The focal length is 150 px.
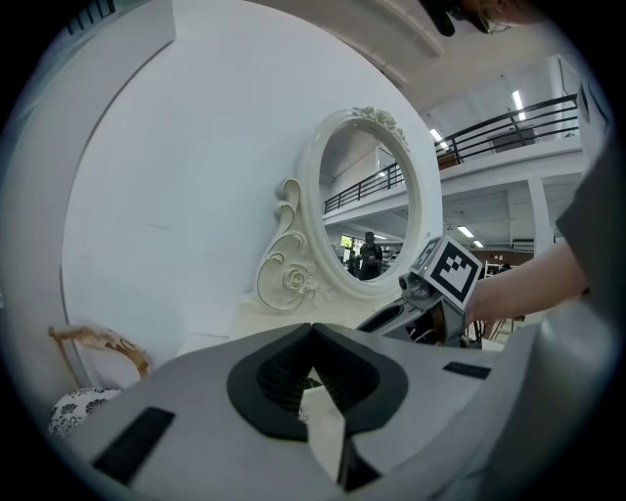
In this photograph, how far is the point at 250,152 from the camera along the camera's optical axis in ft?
1.065

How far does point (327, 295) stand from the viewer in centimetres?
37.4

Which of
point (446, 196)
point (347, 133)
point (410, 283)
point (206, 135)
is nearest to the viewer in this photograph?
point (410, 283)

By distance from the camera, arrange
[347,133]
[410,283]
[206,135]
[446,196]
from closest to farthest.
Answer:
1. [410,283]
2. [206,135]
3. [347,133]
4. [446,196]

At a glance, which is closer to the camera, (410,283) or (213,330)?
(410,283)

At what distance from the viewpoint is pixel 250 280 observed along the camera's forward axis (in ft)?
1.095

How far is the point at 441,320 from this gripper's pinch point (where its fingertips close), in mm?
139

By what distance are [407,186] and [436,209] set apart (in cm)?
32.9

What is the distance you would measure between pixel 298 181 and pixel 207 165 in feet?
0.766

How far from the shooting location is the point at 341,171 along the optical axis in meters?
0.433

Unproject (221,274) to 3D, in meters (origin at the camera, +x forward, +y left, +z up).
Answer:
(0.313, 0.214, -0.064)

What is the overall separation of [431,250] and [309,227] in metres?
0.246

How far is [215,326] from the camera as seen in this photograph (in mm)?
301

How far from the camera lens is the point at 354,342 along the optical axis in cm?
6.6

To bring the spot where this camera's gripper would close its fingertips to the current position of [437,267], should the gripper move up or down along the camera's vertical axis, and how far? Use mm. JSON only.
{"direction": "up", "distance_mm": 32}

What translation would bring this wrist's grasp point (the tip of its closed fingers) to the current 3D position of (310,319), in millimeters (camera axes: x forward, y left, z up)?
(246, 12, -132)

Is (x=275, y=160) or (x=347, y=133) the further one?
(x=347, y=133)

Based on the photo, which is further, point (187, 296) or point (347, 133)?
point (347, 133)

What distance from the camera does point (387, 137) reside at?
478 millimetres

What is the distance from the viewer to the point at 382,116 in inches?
16.69

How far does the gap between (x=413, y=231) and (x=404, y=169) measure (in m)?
0.273

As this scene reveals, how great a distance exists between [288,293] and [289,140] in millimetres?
404

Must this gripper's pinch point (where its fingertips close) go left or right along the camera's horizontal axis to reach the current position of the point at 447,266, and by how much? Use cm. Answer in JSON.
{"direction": "right", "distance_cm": 14.0}

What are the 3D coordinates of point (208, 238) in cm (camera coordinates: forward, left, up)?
(30.3, 24.1, 2.2)

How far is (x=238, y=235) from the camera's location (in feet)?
1.070

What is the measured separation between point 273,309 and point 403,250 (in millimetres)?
510

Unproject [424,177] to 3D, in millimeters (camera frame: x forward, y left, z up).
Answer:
(628, -599, 373)
